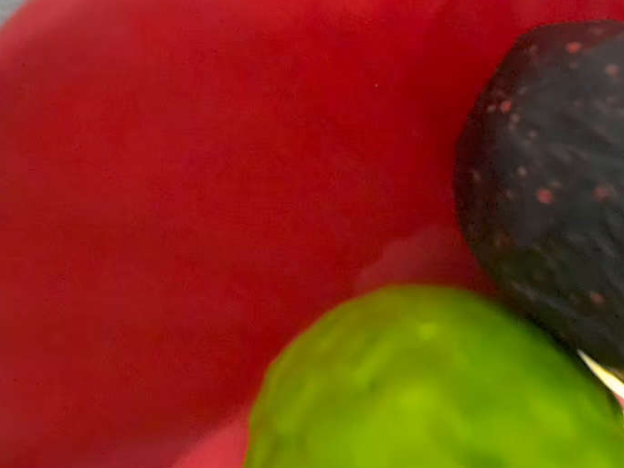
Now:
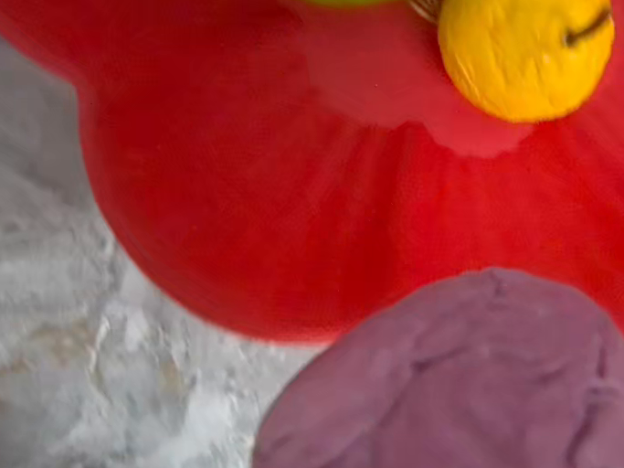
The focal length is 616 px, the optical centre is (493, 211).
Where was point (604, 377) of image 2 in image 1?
moved
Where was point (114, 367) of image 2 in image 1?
out of view
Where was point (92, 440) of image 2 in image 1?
out of view
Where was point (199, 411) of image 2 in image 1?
out of view
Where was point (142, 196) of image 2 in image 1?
out of view
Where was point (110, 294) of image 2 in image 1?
out of view
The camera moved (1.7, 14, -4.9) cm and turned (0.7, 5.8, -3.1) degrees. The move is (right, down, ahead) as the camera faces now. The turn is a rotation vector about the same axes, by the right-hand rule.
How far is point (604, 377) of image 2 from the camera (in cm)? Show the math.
Match in image 1: it moved, so can't triangulate
Estimated depth ≈ 6.3 cm
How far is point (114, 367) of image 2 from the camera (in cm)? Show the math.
Match in image 1: out of view, so can't triangulate
Estimated depth ≈ 18.5 cm
